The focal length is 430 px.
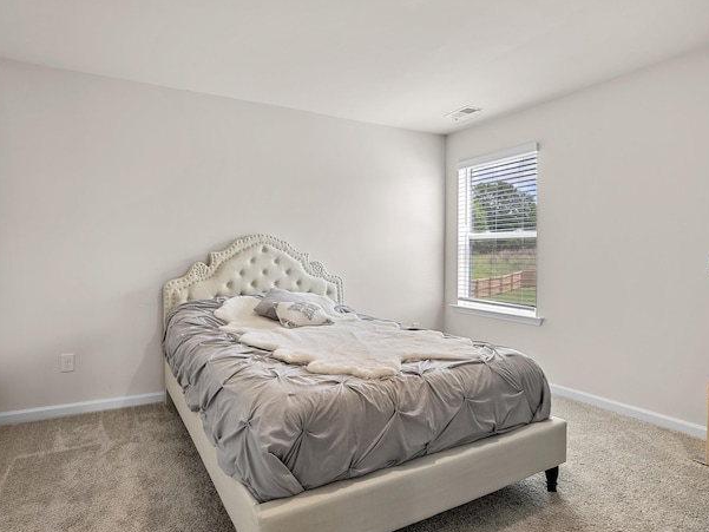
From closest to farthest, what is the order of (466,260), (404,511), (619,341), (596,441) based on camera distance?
(404,511)
(596,441)
(619,341)
(466,260)

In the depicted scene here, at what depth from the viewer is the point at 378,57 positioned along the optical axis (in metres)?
2.72

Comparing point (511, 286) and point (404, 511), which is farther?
point (511, 286)

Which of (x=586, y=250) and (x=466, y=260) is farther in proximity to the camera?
(x=466, y=260)

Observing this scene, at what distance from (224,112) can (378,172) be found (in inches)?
59.7

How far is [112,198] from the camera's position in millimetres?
3034

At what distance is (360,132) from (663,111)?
7.63ft

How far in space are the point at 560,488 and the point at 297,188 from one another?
284cm

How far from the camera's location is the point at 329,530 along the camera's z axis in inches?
55.0

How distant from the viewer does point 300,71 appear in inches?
115

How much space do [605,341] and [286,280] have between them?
248 centimetres

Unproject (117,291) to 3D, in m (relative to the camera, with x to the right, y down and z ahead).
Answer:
(-1.70, 0.19, 3.07)

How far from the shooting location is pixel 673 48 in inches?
103

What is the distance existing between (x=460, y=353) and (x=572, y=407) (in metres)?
1.69

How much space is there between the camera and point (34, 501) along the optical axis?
1887 mm

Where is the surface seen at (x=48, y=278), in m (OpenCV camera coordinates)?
(-2.05, 0.09, 2.86)

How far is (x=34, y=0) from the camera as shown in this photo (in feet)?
6.91

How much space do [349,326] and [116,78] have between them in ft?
7.91

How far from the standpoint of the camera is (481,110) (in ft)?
12.2

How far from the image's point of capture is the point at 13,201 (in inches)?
108

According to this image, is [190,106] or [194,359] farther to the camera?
[190,106]

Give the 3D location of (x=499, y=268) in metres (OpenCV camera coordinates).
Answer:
(1.35, 0.02, 4.06)

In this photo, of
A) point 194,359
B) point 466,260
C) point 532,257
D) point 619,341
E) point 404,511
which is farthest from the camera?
point 466,260
